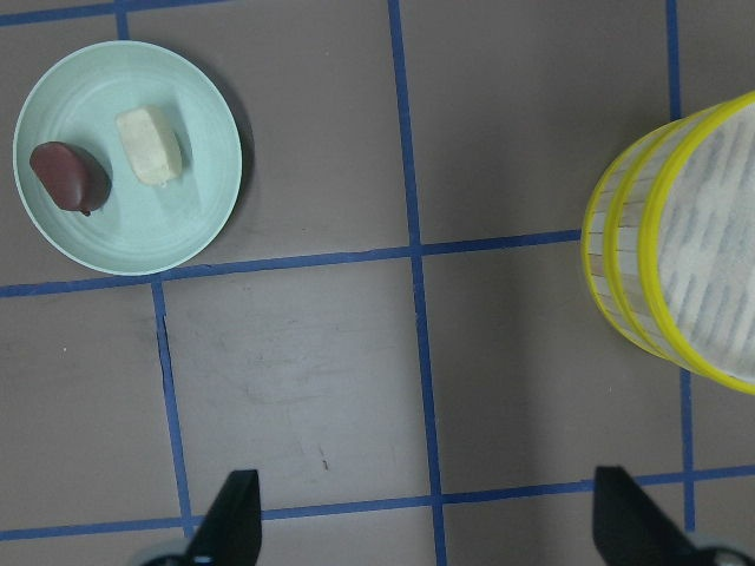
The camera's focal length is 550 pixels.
The cream-white bun at (151, 144): how wide? Measure in centimetres. Round it.
roughly 4 cm

Estimate the physical length of the cream-white bun at (151, 144) from the picture. Measure in centimetres. Round it.
roughly 6 cm

Give me the depth of the reddish-brown bun at (67, 177). Measure in centimetres. Round it.
roughly 46 cm

I'd like the distance from the camera to the cream-white bun at (151, 144). Measure in centimetres. Round it.
roughly 45 cm

